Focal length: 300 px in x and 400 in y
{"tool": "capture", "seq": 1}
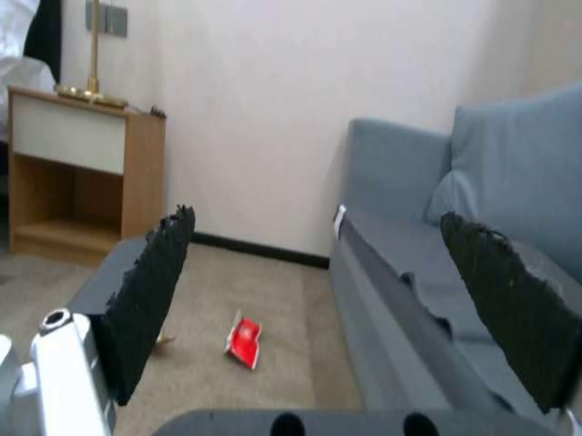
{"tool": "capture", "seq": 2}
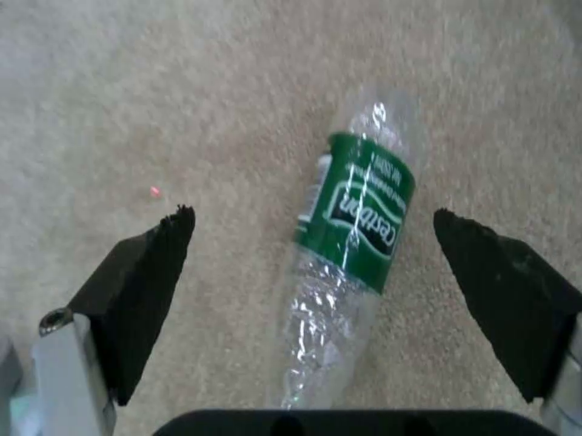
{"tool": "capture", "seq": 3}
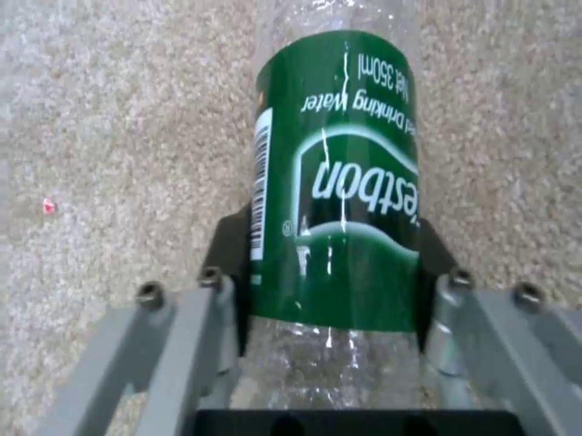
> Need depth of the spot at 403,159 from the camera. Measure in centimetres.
Around 9.4 centimetres.
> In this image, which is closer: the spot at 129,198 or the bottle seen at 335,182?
The bottle seen at 335,182.
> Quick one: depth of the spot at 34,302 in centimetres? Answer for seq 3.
Around 16.0 centimetres.
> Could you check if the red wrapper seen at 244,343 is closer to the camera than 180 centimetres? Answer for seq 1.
Yes.
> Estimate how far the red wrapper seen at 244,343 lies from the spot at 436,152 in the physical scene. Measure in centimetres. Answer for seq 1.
Around 99.9 centimetres.
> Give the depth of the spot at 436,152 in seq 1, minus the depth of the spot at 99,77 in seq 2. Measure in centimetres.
97.6 centimetres.
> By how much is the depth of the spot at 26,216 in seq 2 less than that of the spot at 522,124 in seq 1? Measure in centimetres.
68.6 centimetres.
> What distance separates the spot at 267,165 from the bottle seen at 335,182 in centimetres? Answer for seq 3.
Around 2.4 centimetres.
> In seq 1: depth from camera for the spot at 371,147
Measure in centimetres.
Around 128.8 centimetres.
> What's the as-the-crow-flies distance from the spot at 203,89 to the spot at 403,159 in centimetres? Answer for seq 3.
Around 12.2 centimetres.
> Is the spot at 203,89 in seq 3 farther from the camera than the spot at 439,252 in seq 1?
No.
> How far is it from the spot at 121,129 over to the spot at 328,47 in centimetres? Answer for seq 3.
Around 13.7 centimetres.
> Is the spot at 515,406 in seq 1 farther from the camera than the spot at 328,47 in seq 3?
Yes.
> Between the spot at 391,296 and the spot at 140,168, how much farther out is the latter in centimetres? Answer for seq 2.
Around 4.7 centimetres.
